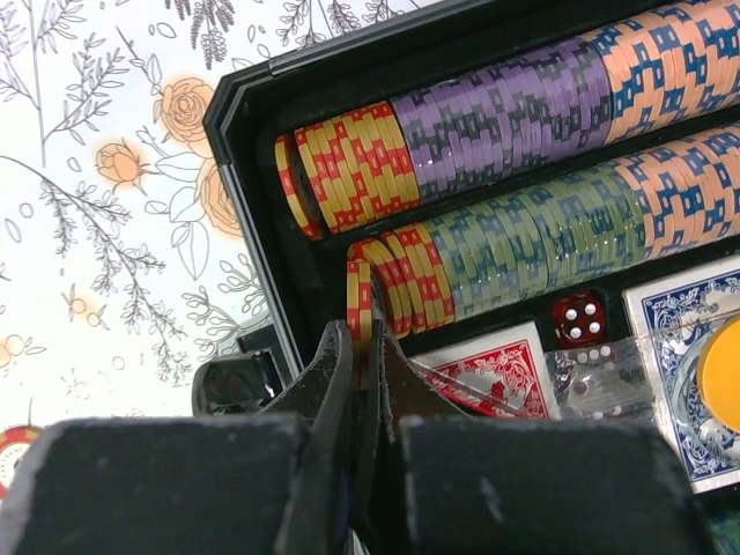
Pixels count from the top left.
What gripper opening do I need for the red die in mm? Digits only.
19

What's the as-the-crow-flies distance from the red die located at (579, 317) to the yellow round button located at (718, 376) in mm? Digits only.
51

